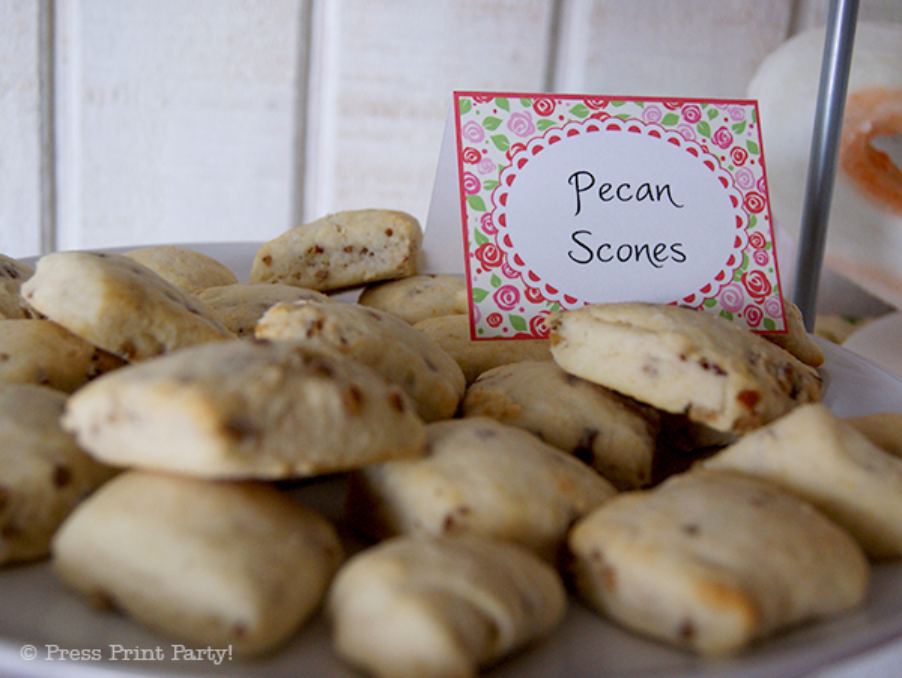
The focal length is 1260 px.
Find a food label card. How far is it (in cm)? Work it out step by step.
Pixel: (611, 209)
Opposite edges: (433, 197), (770, 221)
Size in the image = √((770 - 433)² + (221 - 197)²) = 338 px
Actual size ≈ 9.6 cm
Distance = focal length × actual size / size in the image = 1260 × 9.6 / 338 = 35.8 cm
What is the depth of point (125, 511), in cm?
24.6
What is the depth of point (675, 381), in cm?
30.4
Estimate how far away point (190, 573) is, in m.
0.239
